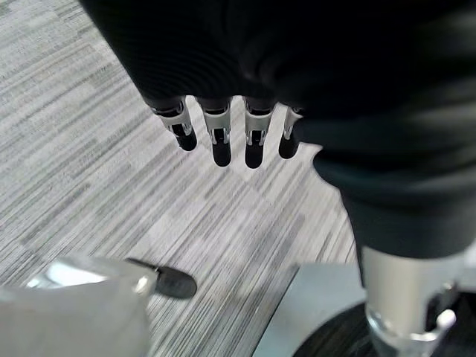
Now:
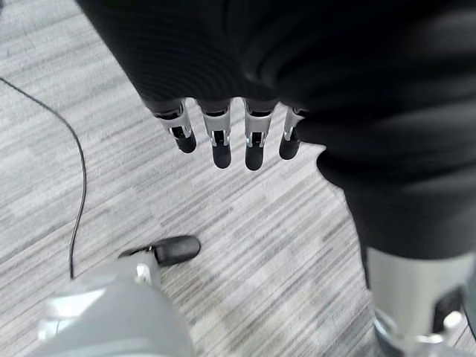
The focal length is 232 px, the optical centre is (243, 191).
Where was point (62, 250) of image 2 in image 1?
out of view
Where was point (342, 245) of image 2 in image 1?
[232, 193]
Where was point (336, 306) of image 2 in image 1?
[236, 253]
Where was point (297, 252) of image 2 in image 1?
[184, 211]
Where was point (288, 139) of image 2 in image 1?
on the gripper
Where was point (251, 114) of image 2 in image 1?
on the gripper
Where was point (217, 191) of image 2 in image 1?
[71, 167]
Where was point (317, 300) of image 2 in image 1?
[215, 252]
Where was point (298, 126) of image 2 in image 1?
on the gripper
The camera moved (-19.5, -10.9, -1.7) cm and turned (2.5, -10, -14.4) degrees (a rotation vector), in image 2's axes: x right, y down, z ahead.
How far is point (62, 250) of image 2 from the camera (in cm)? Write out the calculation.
Same point in image 1: out of view, so can't triangulate
Depth by eye ~ 48.9 cm
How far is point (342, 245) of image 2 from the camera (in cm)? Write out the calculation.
Same point in image 1: (232, 193)
Lens distortion: small
Without the rotation = (232, 193) rotated by (-2.5, 10, 14.4) degrees = (271, 205)
Disparity in x = 271 - 342 = -71 px
Pixels from centre = 271 - 243 = 28 px
Depth = (focal length * move right - pixels from centre * move ahead) / disparity = (232 * (-19.5) - 28 * (-1.7)) / (-71) = (-4524 - (-47.6)) / (-71) = -4476.4 / (-71) = 63.0 cm
